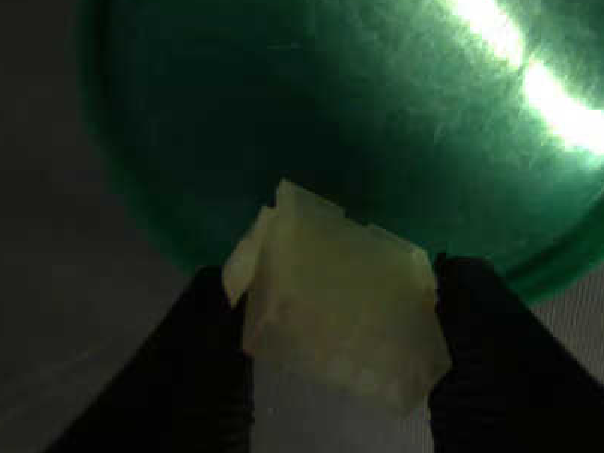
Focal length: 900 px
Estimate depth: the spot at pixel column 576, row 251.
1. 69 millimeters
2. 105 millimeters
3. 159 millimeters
3
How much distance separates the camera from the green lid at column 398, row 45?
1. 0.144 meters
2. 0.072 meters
1
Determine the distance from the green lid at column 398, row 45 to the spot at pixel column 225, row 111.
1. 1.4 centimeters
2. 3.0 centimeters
2
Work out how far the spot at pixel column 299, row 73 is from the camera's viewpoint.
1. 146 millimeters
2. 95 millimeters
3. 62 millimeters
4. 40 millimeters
1
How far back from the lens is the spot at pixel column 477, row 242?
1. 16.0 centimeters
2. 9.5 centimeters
1
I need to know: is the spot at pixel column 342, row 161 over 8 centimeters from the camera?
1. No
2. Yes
2
